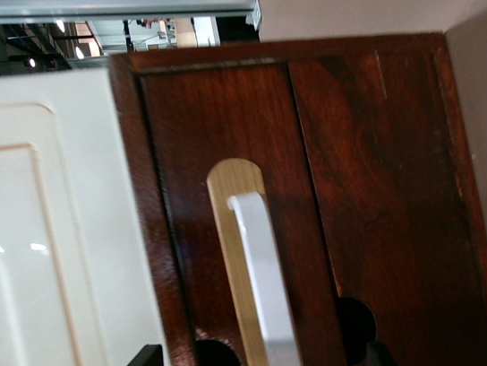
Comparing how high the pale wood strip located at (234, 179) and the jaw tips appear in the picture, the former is higher.
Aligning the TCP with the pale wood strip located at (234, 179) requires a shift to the left.
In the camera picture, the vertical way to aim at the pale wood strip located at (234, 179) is up.
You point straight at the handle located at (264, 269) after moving 0.1 in right and 1.2 in up.
